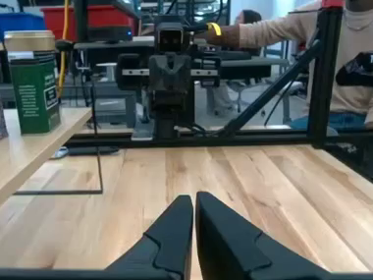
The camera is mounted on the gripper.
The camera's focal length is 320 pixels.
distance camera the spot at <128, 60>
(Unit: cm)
58.1 centimeters from the camera.
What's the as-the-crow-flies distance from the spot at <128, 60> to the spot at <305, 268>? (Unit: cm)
It's about 56.5 centimeters.
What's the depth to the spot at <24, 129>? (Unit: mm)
Roughly 340 millimeters.
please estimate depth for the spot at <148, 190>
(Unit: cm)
It's 55.0 centimeters away.
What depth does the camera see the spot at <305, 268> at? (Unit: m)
Close to 0.058 meters.
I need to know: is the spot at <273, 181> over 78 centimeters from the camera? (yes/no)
No.
